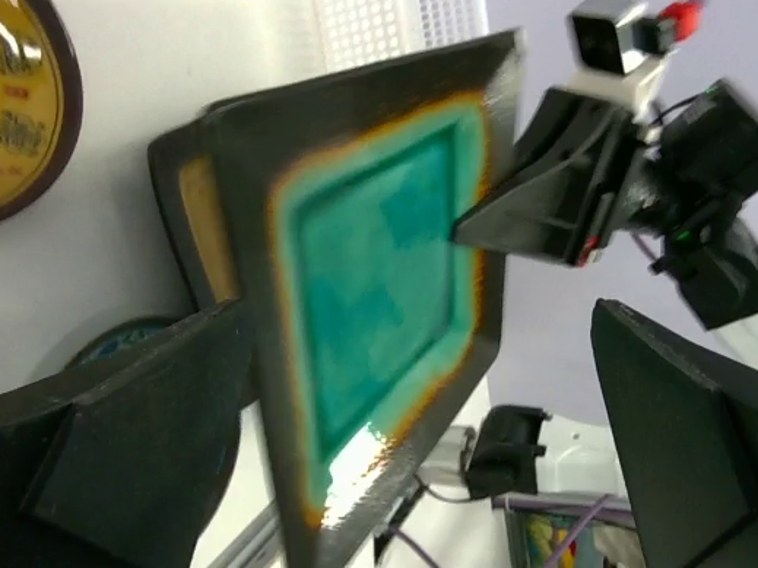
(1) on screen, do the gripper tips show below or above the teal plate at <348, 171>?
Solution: Below.
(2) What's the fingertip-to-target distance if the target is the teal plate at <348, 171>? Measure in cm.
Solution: 8.4 cm.
